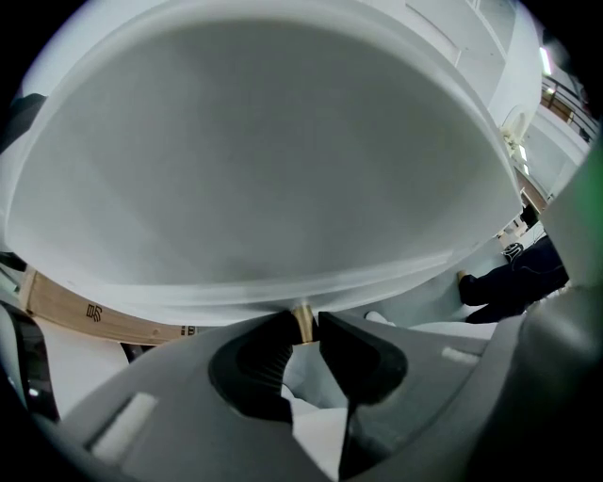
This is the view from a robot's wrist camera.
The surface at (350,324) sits 76mm from the camera.
